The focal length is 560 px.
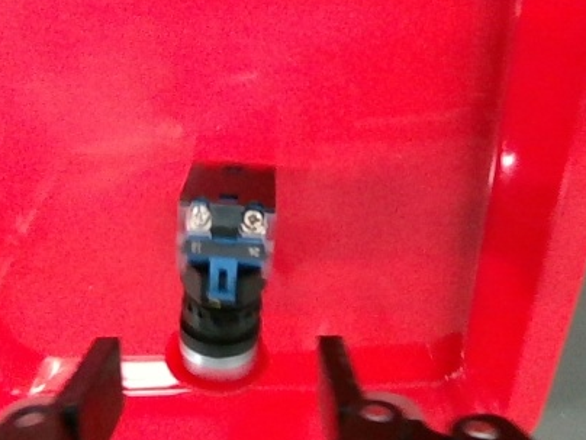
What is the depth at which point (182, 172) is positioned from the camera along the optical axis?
19.3cm

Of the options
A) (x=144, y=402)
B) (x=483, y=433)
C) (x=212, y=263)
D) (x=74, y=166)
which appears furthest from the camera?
(x=144, y=402)

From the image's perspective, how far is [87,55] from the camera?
0.166 m

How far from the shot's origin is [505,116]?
7.16 inches

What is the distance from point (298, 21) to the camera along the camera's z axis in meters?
0.161

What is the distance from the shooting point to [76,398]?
0.411 feet

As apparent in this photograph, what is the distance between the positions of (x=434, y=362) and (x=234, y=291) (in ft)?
0.413

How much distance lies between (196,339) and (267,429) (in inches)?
3.95

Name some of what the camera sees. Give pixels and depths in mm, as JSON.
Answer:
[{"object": "red-capped button", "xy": [222, 279], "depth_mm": 168}]

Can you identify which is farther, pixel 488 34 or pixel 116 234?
pixel 116 234

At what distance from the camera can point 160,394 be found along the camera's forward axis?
268 millimetres

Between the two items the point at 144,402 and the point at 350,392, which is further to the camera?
the point at 144,402

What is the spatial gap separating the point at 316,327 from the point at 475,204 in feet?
0.275

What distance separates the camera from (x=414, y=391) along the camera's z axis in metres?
0.264

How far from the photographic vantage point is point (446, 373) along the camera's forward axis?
26.0 centimetres

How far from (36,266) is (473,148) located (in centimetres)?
16.9

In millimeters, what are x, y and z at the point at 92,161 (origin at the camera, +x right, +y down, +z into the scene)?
(-70, -20, 189)

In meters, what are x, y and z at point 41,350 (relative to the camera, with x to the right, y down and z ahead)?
(-0.113, 0.059, 0.249)
